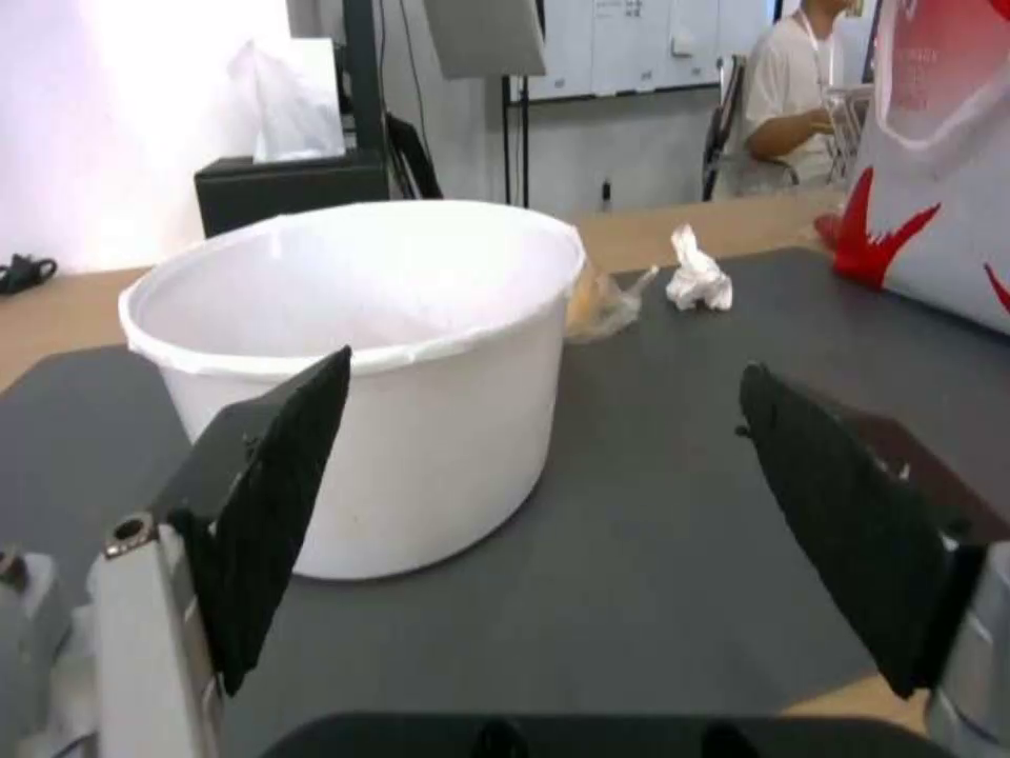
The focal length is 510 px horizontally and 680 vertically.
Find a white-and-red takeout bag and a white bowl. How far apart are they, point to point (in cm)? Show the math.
White-and-red takeout bag: at (924, 233), depth ≈ 43.0 cm
White bowl: at (443, 293), depth ≈ 36.2 cm
Difference in the image plane ≈ 40.3 cm
Depth difference = 43.0 - 36.2 = 6.8 cm
Straight-line distance = sqrt(difference in the image plane^2 + depth difference^2) = sqrt(40.3^2 + 6.8^2) = 40.9 cm
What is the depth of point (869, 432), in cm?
8.8
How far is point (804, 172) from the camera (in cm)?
180.7
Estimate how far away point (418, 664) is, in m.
0.20
